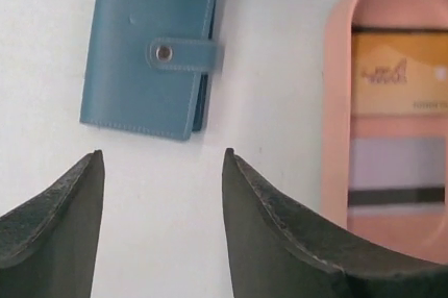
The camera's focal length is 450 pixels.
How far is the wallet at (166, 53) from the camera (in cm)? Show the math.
Physical size ~ 8.0 cm
Edges: (90, 41), (216, 61)
Size in pixels = sqrt((216 - 90)**2 + (61 - 41)**2) = 128 px
Depth = focal length * physical size / size in pixels = 450 * 8.0 / 128 = 28.1 cm
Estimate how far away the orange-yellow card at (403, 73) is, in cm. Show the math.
Physical size ~ 5.6 cm
Edges: (403, 31), (403, 114)
Size in pixels = 114 - 31 = 83 px
Depth = focal length * physical size / size in pixels = 450 * 5.6 / 83 = 30.4 cm
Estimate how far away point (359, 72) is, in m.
0.300
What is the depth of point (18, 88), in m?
0.294
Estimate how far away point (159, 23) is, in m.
0.279
